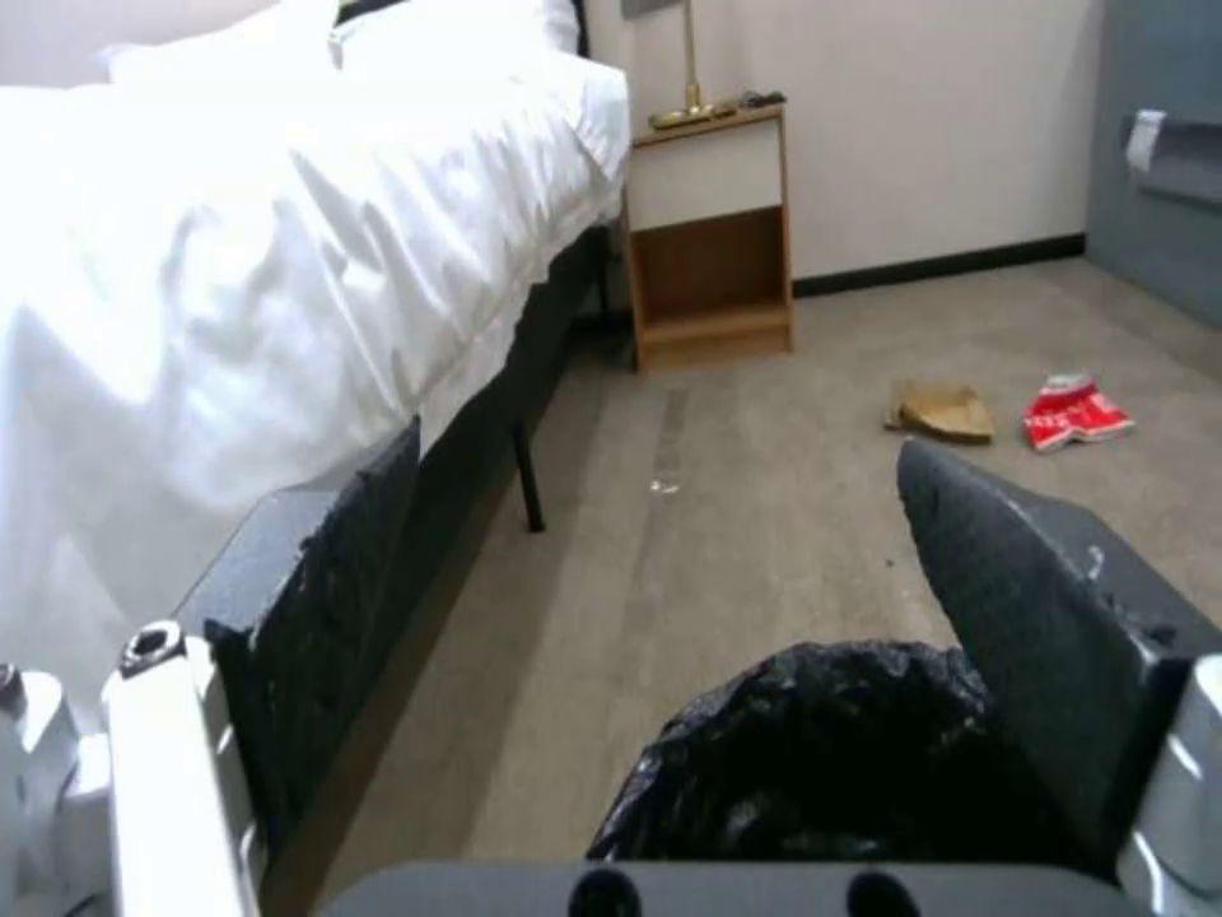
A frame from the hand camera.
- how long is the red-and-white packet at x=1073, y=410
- 14.9 centimetres
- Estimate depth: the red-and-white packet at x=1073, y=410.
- 103.2 centimetres
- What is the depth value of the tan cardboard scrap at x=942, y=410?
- 109.2 centimetres
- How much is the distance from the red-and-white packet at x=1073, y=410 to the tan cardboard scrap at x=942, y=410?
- 20.0 centimetres
